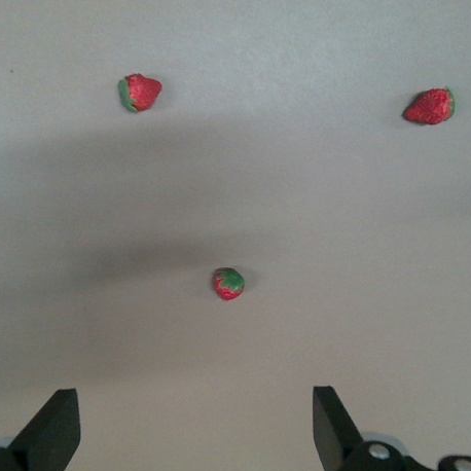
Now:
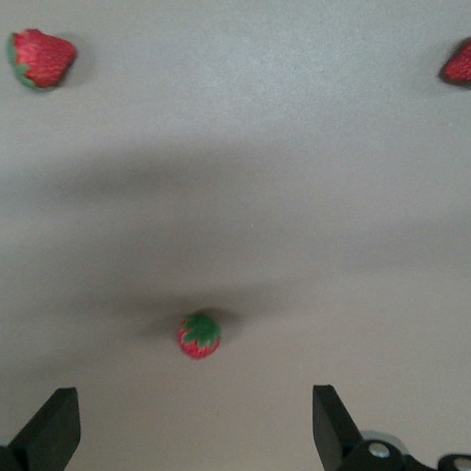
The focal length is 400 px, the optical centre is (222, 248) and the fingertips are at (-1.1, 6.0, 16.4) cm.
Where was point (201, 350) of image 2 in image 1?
[231, 293]
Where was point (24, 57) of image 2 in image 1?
[130, 91]
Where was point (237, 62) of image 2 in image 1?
[268, 100]
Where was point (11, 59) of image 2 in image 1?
[122, 93]
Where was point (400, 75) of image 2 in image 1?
[376, 113]
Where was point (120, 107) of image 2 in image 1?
[188, 125]
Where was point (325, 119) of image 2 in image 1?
[324, 139]
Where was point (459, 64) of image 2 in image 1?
[414, 110]
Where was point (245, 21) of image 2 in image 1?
[276, 72]
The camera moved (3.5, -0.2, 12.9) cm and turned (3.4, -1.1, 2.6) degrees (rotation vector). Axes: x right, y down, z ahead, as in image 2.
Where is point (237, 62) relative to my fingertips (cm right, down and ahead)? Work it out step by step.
Match in image 1: (268, 100)
Lens distortion: small
Without the rotation = (268, 100) rotated by (-3.4, 1.1, -2.6) degrees = (269, 124)
Shift in y = 124 - 62 = 62 px
Pixels from centre = 124 - 248 = -124 px
Depth = (focal length * move down - pixels from centre * move ahead) / shift = (400 * (-0.2) - (-124) * 12.9) / 62 = (-80 - (-1599.6)) / 62 = 1519.6 / 62 = 24.5 cm
Right of the camera = (x - centre x) * depth / focal length = (237 - 222) * 24.5 / 400 = 0.9 cm
Down from the camera = (y - centre y) * depth / focal length = (62 - 248) * 24.5 / 400 = -11.4 cm
Offset = (right, down, depth) - fingertips = (0.9, -11.4, 24.5) - (-1.1, 6.0, 16.4) = (2.0, -17.4, 8.1) cm
Between the fingers? no
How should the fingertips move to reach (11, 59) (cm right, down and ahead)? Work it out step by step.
Match in image 1: (122, 93)
Lens distortion: small
Without the rotation = (122, 93) rotated by (-3.4, 1.1, -2.6) degrees = (126, 125)
Shift in x = 126 - 11 = 115 px
Pixels from centre = 126 - 222 = -96 px
Depth = (focal length * move right - pixels from centre * move ahead) / shift = (400 * 3.5 - (-96) * 12.9) / 115 = (1400 - (-1238.4)) / 115 = 2638.4 / 115 = 22.9 cm
Right of the camera: about -12.2 cm
Down from the camera: about -11.1 cm
Offset = (right, down, depth) - fingertips = (-12.2, -11.1, 22.9) - (-1.1, 6.0, 16.4) = (-11.1, -17.1, 6.5) cm
Between the fingers? no
